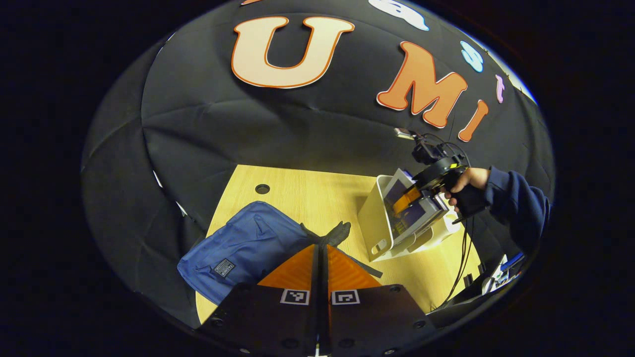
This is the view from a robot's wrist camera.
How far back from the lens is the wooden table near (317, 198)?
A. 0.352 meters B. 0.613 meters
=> B. 0.613 meters
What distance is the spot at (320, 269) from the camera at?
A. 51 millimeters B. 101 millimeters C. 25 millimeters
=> B. 101 millimeters
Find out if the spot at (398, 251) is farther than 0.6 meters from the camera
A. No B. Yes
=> A. No
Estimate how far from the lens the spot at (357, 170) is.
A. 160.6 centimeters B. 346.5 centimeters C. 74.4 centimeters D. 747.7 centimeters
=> C. 74.4 centimeters
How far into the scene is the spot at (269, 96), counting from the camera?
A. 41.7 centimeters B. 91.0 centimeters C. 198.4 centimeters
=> A. 41.7 centimeters
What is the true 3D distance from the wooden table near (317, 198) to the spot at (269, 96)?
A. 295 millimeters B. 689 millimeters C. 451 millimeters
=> C. 451 millimeters
